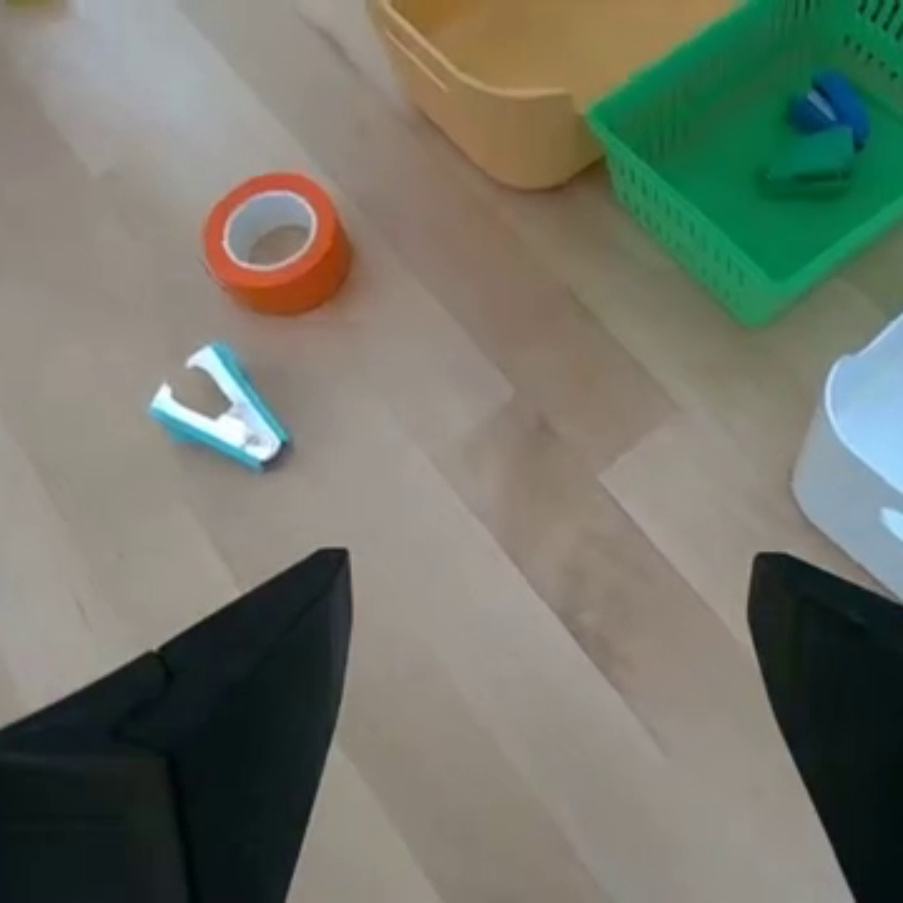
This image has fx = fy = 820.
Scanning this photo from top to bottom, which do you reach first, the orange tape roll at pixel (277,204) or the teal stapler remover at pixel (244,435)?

the orange tape roll

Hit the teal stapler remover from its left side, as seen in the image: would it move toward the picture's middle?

yes

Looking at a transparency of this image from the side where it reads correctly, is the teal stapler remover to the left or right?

left

